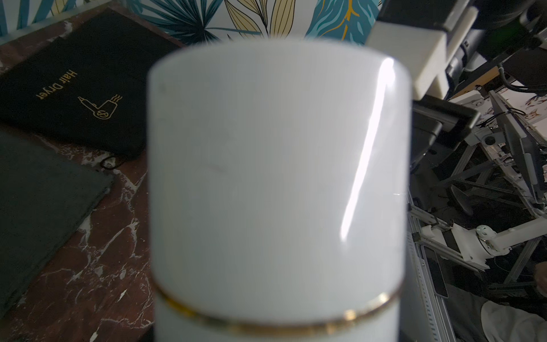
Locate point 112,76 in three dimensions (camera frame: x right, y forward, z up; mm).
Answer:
(-371, 442, 202)

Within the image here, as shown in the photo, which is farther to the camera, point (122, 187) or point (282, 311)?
point (122, 187)

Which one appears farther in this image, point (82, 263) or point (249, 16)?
point (249, 16)

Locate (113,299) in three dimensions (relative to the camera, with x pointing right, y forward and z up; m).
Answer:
(-0.242, 0.289, -0.183)

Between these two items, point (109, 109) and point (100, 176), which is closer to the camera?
point (100, 176)

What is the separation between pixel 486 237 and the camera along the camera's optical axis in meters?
0.785

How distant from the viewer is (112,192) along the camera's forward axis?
352mm

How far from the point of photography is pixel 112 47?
0.475 m

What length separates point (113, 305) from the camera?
286 mm

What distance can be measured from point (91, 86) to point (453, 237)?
1.335 metres

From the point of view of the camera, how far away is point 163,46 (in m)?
0.552

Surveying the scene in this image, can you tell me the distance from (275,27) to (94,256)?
0.696 meters

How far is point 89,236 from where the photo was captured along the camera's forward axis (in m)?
0.309

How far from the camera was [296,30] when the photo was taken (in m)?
0.605

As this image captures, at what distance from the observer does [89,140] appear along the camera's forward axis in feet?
1.176

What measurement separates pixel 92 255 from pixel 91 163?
0.158 m

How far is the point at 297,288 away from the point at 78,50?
0.646m

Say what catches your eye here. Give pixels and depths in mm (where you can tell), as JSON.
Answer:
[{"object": "black pouch", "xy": [83, 77], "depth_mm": 411}, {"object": "grey pouch", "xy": [44, 201]}]
